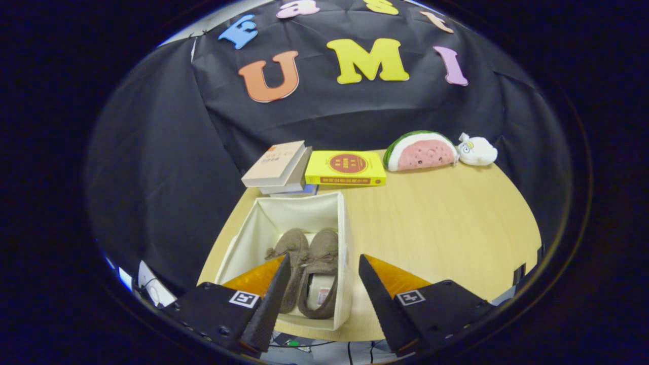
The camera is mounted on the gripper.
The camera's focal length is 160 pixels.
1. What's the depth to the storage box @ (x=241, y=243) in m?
~0.253 metres
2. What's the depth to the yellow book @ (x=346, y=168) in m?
~0.552 metres
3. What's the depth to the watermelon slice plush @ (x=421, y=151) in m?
~0.506 metres
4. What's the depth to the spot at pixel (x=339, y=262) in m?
~0.182 metres
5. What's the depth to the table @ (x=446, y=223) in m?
~0.344 metres
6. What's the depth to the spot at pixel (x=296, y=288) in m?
~0.253 metres
